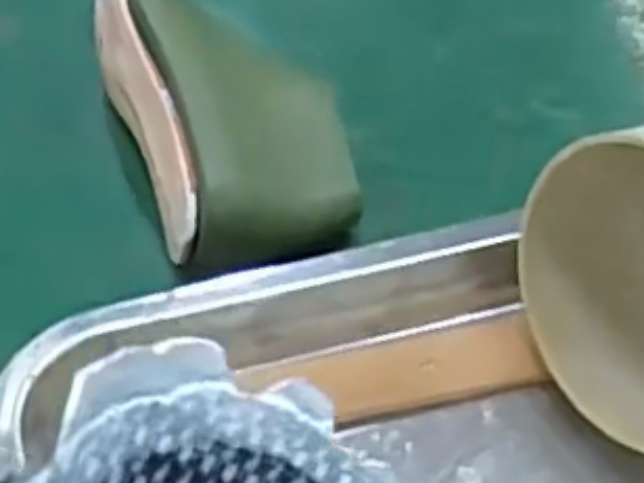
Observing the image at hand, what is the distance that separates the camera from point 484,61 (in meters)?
0.543

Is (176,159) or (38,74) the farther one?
(38,74)

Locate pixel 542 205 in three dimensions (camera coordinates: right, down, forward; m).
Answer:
(0.065, -0.011, 0.364)

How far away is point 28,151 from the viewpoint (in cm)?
51.2

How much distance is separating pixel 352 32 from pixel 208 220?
0.153 meters

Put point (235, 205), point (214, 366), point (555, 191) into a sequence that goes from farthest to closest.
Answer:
1. point (235, 205)
2. point (555, 191)
3. point (214, 366)

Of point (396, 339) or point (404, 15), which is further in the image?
point (404, 15)

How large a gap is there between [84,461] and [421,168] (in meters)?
0.394

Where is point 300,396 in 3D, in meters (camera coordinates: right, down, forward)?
(-0.003, 0.020, 0.158)

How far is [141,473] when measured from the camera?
135 mm

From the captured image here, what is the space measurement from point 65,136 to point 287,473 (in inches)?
14.90

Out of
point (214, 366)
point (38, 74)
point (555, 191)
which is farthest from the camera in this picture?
point (38, 74)

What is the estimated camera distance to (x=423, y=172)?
19.96 inches

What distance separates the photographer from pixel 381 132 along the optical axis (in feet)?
1.716

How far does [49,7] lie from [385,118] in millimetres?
163

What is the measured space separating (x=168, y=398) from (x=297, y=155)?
331 millimetres

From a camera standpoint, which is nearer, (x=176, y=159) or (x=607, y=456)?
(x=607, y=456)

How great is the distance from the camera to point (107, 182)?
0.501 m

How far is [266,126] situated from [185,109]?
0.034m

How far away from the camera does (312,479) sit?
0.529ft

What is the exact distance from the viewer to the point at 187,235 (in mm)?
449

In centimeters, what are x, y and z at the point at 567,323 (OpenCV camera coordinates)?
(7.5, 2.5, 37.5)

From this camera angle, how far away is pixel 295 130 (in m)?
0.472
